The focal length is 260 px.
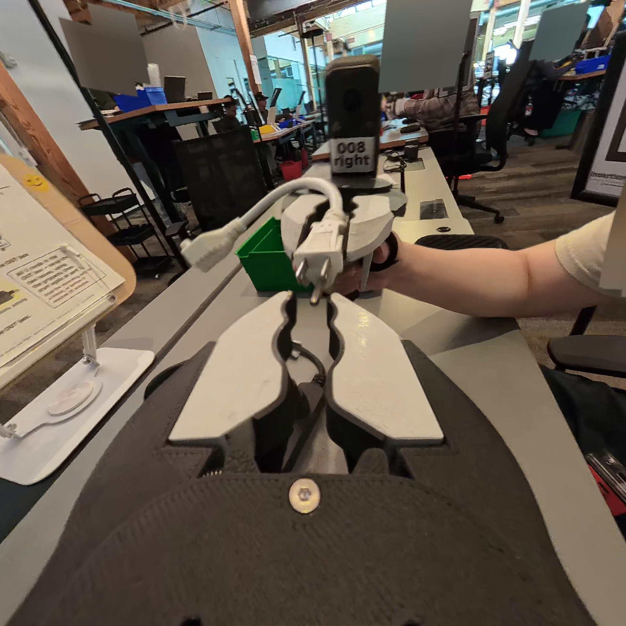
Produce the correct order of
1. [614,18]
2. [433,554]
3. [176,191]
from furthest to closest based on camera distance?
1. [614,18]
2. [176,191]
3. [433,554]

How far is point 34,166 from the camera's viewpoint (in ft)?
7.222

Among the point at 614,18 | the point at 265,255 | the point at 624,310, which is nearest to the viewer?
the point at 265,255

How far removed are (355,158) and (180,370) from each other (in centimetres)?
23.5

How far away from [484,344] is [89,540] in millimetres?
441

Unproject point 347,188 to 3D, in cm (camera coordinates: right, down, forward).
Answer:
(2.8, -10.2, 21.6)

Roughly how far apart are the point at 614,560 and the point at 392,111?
2816 mm

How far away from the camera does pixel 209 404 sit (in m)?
0.072

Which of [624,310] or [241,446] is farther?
[624,310]

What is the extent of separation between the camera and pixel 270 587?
1.56 inches

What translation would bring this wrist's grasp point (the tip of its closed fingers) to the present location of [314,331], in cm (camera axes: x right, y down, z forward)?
(0.4, 4.2, 32.0)

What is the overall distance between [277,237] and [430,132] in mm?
1689

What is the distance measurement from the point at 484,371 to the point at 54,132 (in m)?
5.676

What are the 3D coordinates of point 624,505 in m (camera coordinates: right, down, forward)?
(0.376, 0.232, 0.317)

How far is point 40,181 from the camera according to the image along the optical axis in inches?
14.42

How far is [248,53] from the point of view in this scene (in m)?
4.943

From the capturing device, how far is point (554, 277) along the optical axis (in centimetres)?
34.8

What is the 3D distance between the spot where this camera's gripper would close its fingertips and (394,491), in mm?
104

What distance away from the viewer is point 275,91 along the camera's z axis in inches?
153.72

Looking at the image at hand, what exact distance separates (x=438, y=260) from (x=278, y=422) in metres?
0.340

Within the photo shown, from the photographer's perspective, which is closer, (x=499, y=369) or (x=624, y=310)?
(x=499, y=369)

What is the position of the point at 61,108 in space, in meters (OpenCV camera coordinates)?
(-3.567, -2.902, 3.719)

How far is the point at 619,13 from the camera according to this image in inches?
123.30

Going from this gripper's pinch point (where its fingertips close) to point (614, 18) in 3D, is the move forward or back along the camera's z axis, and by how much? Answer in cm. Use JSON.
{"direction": "forward", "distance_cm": 300.4}

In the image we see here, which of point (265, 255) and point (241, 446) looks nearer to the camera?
point (241, 446)

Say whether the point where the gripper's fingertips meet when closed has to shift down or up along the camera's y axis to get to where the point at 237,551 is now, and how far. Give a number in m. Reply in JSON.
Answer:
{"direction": "down", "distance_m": 0.048}

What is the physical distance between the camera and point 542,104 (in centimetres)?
330.6
